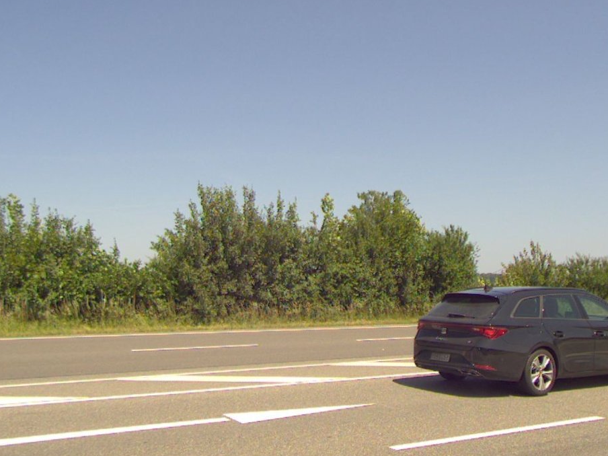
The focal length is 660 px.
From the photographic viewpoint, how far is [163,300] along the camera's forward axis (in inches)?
860

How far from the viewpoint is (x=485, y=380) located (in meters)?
8.42

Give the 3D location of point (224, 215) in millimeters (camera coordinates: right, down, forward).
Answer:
(-2852, -409, 23585)

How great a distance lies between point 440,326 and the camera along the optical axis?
8242mm

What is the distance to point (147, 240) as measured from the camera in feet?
79.0

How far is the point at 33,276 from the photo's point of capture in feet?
63.7

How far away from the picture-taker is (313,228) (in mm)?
27642

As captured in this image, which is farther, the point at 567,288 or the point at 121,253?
the point at 567,288

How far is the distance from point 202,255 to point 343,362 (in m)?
12.6

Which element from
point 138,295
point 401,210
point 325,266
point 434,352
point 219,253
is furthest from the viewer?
point 401,210

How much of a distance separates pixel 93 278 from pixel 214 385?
1320 cm

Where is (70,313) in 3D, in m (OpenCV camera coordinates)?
(-7.37, 2.60, 20.60)

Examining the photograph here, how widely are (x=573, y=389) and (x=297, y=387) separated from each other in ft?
12.5

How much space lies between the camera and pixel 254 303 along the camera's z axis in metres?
23.8

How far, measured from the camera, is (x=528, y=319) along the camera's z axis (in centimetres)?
886

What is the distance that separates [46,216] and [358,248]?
471 inches

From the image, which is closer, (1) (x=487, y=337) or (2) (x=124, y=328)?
(1) (x=487, y=337)

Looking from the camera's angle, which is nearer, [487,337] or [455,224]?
[487,337]

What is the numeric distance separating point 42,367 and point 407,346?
5797 mm

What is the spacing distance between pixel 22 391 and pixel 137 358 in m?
3.25

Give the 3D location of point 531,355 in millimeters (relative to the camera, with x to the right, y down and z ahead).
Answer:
(3038, 1640, 8815)

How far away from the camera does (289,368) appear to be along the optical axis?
10.5m

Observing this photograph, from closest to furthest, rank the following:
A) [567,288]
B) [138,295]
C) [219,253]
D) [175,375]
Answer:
[175,375], [138,295], [219,253], [567,288]
